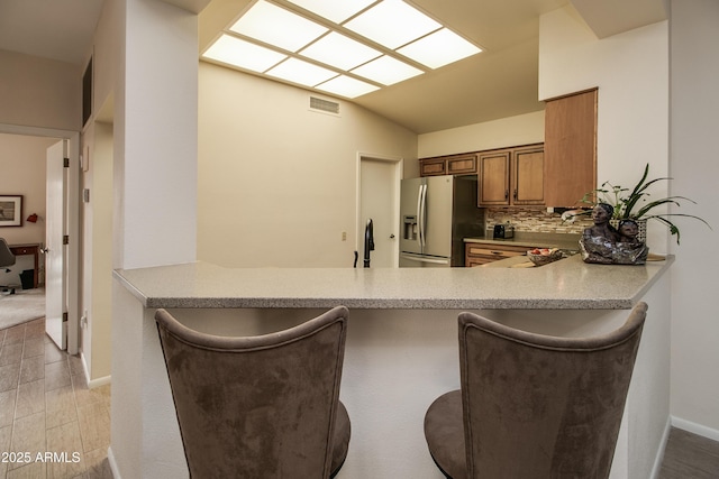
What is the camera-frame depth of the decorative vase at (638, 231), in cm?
210.5
